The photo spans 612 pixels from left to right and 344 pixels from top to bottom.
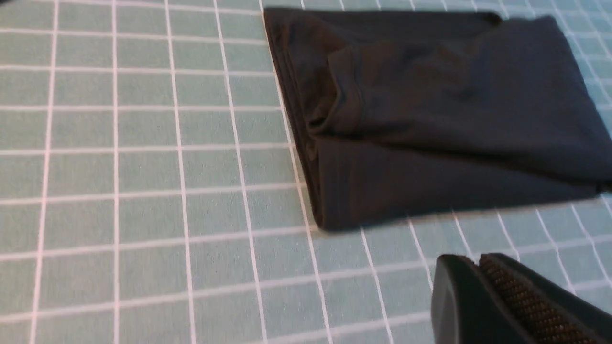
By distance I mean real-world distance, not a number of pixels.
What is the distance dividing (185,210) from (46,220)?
94 millimetres

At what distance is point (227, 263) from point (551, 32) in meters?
0.456

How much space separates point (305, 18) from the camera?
0.445m

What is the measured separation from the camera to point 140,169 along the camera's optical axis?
1.117 feet

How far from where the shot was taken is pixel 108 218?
0.317 meters

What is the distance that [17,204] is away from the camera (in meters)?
0.304

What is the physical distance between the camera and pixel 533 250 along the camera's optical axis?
40.6cm

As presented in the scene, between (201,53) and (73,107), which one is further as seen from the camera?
(201,53)

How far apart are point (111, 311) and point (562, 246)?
1.307 ft

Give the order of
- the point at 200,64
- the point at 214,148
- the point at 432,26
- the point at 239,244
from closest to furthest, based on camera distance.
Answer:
1. the point at 239,244
2. the point at 214,148
3. the point at 200,64
4. the point at 432,26

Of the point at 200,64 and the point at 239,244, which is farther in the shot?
the point at 200,64

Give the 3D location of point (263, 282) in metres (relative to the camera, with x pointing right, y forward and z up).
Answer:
(-0.034, 0.325, -0.079)

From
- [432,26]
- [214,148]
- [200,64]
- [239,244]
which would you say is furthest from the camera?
[432,26]

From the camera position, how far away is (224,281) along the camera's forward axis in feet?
1.043

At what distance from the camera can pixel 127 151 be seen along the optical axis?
0.345 m

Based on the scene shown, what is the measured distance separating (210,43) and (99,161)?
0.158 meters

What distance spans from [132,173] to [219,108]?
0.096 m

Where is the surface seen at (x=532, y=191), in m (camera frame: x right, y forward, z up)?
(0.221, 0.427, -0.014)

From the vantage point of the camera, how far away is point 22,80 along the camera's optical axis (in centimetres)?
34.7

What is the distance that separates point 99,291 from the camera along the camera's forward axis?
0.958ft

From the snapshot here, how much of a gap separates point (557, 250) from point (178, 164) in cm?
35.7

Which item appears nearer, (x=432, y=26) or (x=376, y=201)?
(x=376, y=201)

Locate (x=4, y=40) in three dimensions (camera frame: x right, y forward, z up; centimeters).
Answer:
(-25.2, 35.9, 11.4)
